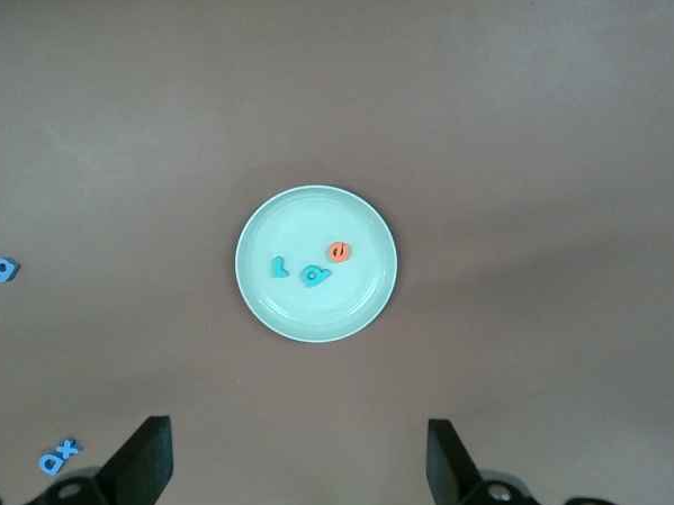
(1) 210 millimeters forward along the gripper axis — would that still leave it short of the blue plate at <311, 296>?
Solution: Yes
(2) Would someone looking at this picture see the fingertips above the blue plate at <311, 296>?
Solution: No
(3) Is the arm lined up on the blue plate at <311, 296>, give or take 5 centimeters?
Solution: Yes
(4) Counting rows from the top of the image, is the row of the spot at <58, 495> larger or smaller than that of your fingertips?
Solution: Larger
